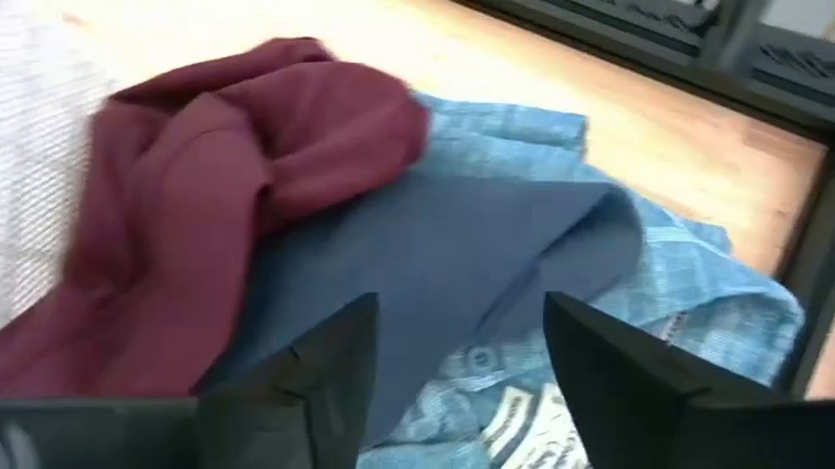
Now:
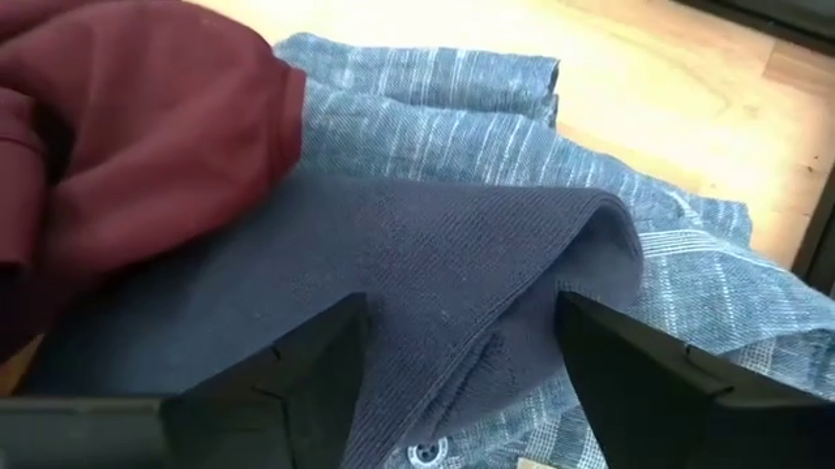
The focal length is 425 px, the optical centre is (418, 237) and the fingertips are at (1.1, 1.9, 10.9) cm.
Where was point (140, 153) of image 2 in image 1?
[329, 144]
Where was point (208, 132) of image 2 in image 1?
[369, 135]
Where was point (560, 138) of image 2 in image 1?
[586, 163]
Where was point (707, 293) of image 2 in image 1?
[687, 267]
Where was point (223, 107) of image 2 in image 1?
[380, 122]
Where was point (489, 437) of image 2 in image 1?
[526, 358]
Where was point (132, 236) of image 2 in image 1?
[316, 192]
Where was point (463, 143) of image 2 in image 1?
[520, 160]
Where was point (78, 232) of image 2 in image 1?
[287, 187]
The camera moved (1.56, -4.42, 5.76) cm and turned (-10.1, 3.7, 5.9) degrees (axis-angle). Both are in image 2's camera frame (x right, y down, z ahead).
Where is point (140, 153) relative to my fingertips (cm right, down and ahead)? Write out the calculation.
In image 1: (329, 144)
Lens distortion: small
Without the rotation = (329, 144) rotated by (10.1, -3.7, -5.9) degrees = (280, 71)
Shift in x = 280 − 140 = 140 px
Pixels from centre = 280 − 418 = -138 px
Depth = (focal length × move right − pixels from centre × move ahead) / shift = (425 × 1.56 − (-138) × 5.76) / 140 = (663 − (-794.88)) / 140 = 1457.88 / 140 = 10.4 cm
Right of the camera = (x − centre x) × depth / focal length = (140 − 418) × 10.4 / 425 = -6.8 cm
Down from the camera = (y − centre y) × depth / focal length = (153 − 237) × 10.4 / 425 = -2.1 cm
From the fingertips = (right, down, depth) − fingertips = (-6.8, -2.1, 10.4) − (1.1, 1.9, 10.9) = (-7.9, -4.0, -0.5) cm
Between the fingers? no
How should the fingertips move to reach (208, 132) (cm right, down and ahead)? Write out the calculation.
In image 1: (369, 135)
Lens distortion: small
Without the rotation = (369, 135) rotated by (10.1, -3.7, -5.9) degrees = (322, 57)
Shift in x = 322 − 208 = 114 px
Pixels from centre = 322 − 418 = -96 px
Depth = (focal length × move right − pixels from centre × move ahead) / shift = (425 × 1.56 − (-96) × 5.76) / 114 = (663 − (-552.96)) / 114 = 1215.96 / 114 = 10.7 cm
Right of the camera = (x − centre x) × depth / focal length = (208 − 418) × 10.7 / 425 = -5.3 cm
Down from the camera = (y − centre y) × depth / focal length = (132 − 237) × 10.7 / 425 = -2.6 cm
From the fingertips = (right, down, depth) − fingertips = (-5.3, -2.6, 10.7) − (1.1, 1.9, 10.9) = (-6.4, -4.5, -0.2) cm
Between the fingers? no
